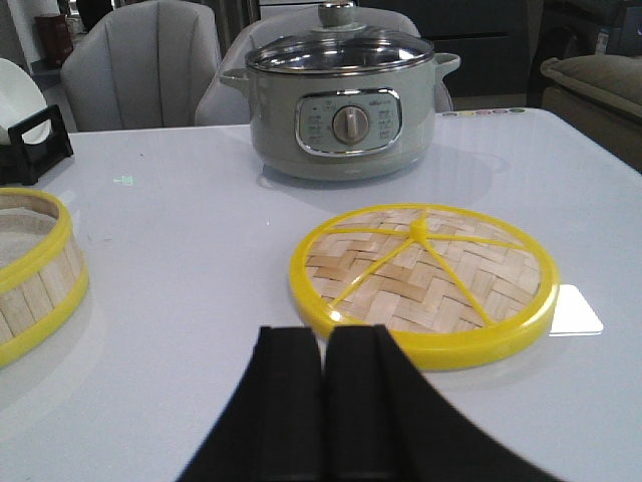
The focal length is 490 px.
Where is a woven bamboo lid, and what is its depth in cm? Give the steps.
Pixel: (462, 286)
Edge pixels: (293, 256), (553, 312)
Size in the image = sqrt((553 - 293)^2 + (312 - 256)^2) = 266 px
True size: about 21.0 cm
Distance from the camera = focal length * true size / size in the image = 490 * 21.0 / 266 = 38.7 cm
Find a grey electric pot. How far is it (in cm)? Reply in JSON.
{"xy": [339, 94], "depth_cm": 53.9}
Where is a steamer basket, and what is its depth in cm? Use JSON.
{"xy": [43, 283], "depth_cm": 38.7}
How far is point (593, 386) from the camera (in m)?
0.322
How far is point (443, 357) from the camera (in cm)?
33.2
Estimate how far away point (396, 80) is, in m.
0.552
